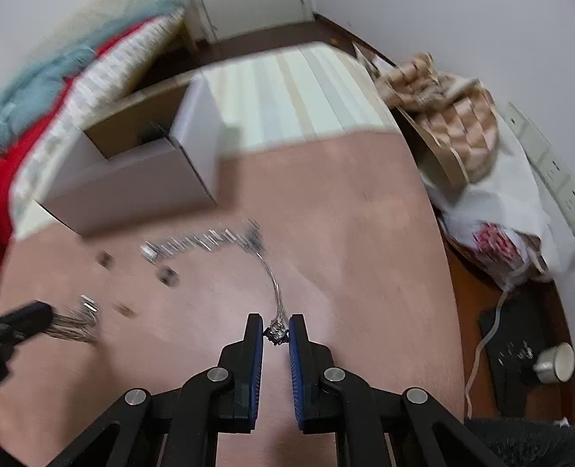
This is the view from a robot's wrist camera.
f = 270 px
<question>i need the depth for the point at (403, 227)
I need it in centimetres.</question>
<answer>~19 cm.</answer>
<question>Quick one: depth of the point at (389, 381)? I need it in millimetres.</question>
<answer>~135 mm.</answer>
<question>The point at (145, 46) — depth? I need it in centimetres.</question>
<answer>~86 cm.</answer>
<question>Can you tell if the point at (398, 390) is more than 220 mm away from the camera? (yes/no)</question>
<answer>No.</answer>
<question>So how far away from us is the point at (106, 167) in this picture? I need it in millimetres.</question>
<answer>~176 mm.</answer>
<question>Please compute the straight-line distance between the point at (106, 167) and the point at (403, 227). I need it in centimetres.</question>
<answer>~24 cm.</answer>
